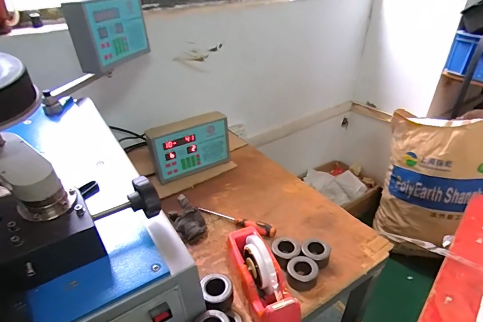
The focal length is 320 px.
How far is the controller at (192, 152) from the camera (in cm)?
92.3
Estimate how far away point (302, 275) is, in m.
0.61
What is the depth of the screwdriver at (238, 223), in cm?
77.0
